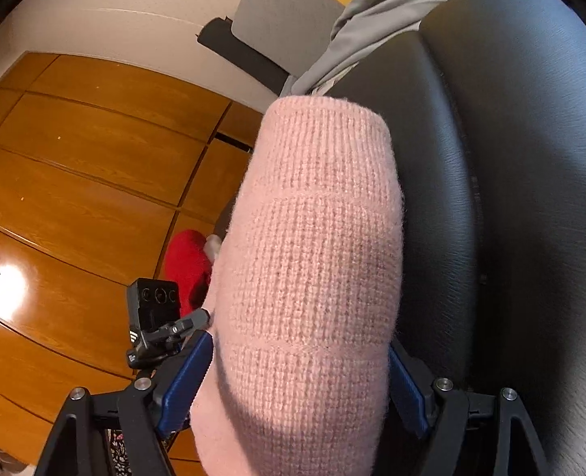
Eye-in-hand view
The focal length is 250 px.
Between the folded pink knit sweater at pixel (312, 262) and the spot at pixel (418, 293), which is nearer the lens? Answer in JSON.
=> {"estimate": "folded pink knit sweater at pixel (312, 262)"}
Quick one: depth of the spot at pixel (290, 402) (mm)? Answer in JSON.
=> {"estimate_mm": 74}
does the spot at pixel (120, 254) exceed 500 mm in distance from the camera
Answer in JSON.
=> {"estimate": true}
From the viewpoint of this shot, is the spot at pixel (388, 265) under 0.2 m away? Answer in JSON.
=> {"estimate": true}
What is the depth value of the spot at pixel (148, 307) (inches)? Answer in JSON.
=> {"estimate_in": 10.0}
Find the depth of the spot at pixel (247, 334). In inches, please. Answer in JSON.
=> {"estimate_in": 3.5}
